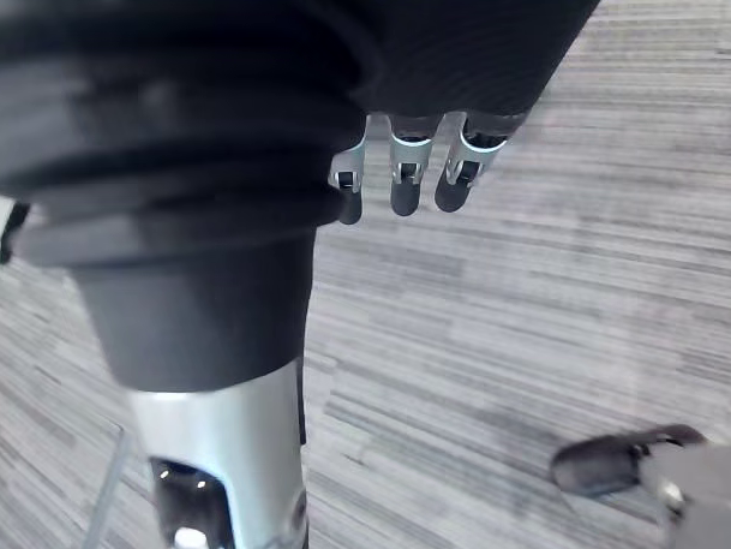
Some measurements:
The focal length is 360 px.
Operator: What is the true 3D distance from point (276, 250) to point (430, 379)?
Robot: 596 millimetres.
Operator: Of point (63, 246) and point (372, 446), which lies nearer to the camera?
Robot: Point (63, 246).
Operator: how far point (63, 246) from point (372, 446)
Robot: 670 millimetres.
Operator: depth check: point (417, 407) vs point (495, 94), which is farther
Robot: Point (417, 407).
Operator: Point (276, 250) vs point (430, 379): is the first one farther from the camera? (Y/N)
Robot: N.
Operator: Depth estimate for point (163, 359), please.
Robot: 51 millimetres.
